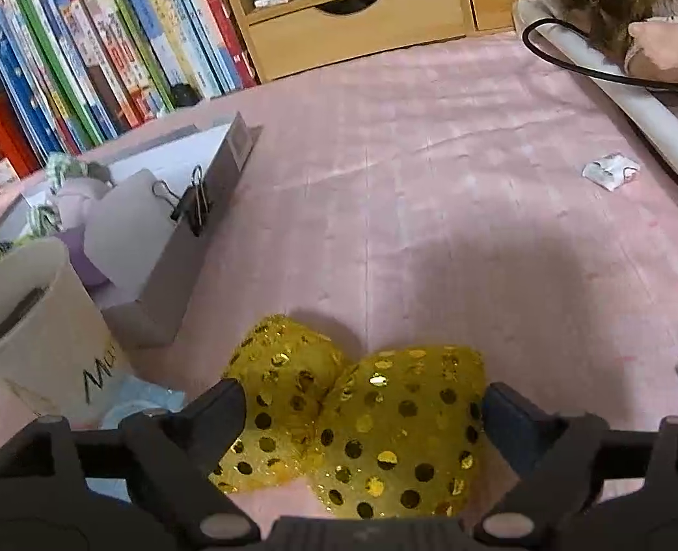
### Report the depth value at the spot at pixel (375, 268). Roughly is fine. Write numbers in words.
Ten inches.

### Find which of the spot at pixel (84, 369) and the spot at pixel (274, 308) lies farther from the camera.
The spot at pixel (274, 308).

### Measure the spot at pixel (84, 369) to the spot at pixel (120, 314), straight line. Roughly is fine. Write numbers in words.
Two inches.

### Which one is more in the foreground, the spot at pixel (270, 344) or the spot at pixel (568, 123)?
The spot at pixel (270, 344).

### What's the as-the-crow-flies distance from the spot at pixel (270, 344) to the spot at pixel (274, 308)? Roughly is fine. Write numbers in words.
Three inches.

